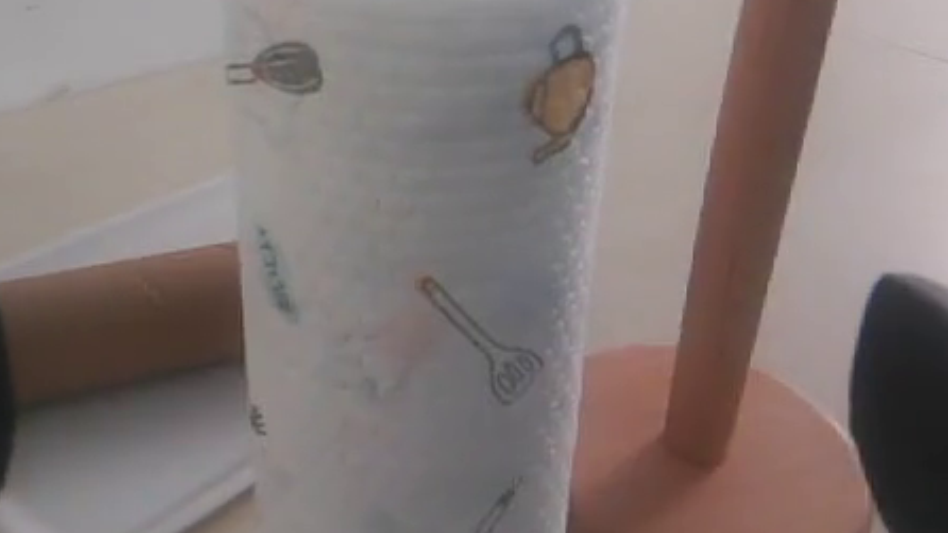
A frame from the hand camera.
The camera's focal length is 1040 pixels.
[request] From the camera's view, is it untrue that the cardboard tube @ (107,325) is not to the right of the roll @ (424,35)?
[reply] no
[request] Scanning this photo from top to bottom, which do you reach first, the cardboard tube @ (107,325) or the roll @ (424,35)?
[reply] the roll
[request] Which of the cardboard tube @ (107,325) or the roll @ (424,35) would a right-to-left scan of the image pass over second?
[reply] the cardboard tube
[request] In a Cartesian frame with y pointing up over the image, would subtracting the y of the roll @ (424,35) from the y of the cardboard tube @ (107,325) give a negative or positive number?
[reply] negative
